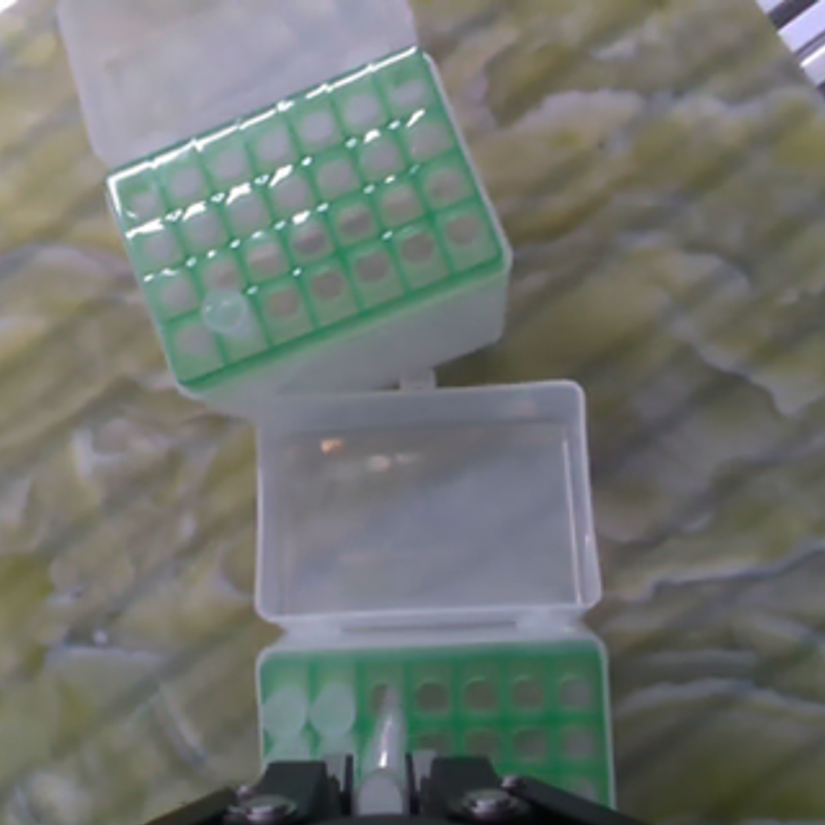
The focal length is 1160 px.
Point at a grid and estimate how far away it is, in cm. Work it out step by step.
Position in the image: (308, 220)
Opposite edges: (142, 286), (465, 158)
Span in the image = √((465 - 142)² + (286 - 158)²) = 347 px
Physical span ≈ 12.1 cm
Depth = focal length × physical span / span in the image = 1160 × 12.1 / 347 = 40.4 cm
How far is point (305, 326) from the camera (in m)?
0.404
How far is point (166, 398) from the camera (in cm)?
54.7
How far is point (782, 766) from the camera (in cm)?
54.0
